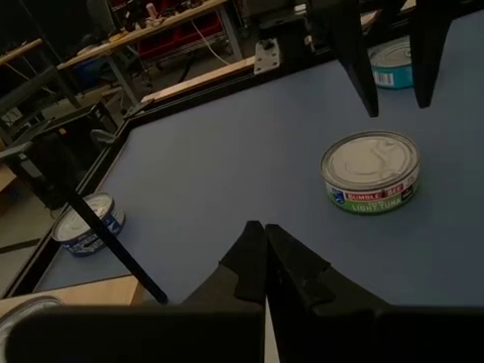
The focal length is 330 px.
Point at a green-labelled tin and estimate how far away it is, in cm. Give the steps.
Location: (370, 172)
Endpoints: (322, 172), (418, 172)
Apparent span = 418 - 322 = 96 px
Actual span ≈ 8.2 cm
Depth = focal length × actual span / apparent span = 330 × 8.2 / 96 = 28.2 cm
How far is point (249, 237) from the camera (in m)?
0.093
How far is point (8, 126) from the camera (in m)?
3.200
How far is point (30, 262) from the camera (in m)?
0.407
